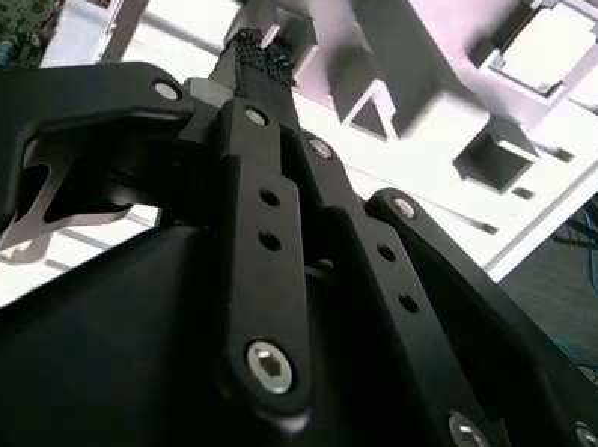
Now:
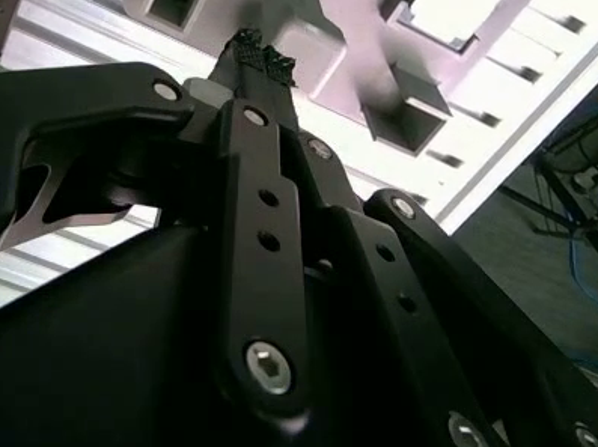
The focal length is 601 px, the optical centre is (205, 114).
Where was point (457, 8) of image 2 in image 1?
[547, 55]
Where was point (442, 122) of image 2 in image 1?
[529, 163]
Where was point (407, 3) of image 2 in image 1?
[499, 51]
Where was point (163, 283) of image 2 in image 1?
on the gripper
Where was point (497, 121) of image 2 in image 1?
[572, 156]
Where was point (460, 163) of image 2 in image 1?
[531, 195]
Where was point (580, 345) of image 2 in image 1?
[597, 351]
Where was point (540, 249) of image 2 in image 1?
[559, 256]
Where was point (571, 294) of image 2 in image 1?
[589, 301]
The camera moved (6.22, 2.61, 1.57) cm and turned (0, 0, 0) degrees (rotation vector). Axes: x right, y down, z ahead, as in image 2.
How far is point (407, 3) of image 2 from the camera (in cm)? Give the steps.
Match in image 1: (499, 51)
Lens distortion: small
Without the rotation = (499, 51) rotated by (0, 0, 0) degrees = (499, 51)
Shift in x = 499 - 407 = 92 px
Pixels from centre = 499 - 205 = 294 px
Depth = (focal length * move right - pixels from centre * move ahead) / shift = (601 * 6.22 - 294 * 1.57) / 92 = (3738.22 - 461.58) / 92 = 3276.64 / 92 = 35.6 cm
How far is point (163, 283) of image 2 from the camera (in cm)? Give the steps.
Match in image 1: it moves with the camera, so can't triangulate
Depth by eye: about 7.7 cm
